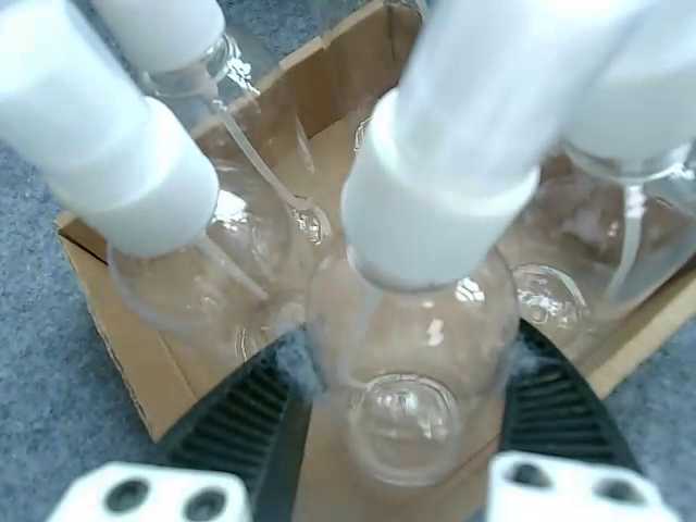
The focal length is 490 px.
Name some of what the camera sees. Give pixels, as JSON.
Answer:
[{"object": "clear bottle", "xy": [413, 360]}]

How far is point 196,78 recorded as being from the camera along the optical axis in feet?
0.369

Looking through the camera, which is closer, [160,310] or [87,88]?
[87,88]

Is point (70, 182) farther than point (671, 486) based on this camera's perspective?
No

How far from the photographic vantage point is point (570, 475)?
0.245 feet

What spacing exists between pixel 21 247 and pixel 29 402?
7.4 cm

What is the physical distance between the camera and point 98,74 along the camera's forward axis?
0.216 feet

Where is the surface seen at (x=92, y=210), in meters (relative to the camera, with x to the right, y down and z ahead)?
(-0.040, -0.008, 0.077)

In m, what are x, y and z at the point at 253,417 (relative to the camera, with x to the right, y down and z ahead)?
(-0.018, 0.031, 0.097)

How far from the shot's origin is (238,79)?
120 millimetres

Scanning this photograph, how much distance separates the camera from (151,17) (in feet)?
0.318

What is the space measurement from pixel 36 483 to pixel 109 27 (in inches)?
6.53

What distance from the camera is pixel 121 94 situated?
0.229 ft

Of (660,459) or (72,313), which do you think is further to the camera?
(72,313)

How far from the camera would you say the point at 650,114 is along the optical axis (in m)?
0.070

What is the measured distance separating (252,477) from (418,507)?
90mm

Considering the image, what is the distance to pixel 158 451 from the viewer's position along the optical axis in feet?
0.281

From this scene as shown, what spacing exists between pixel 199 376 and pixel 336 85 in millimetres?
128
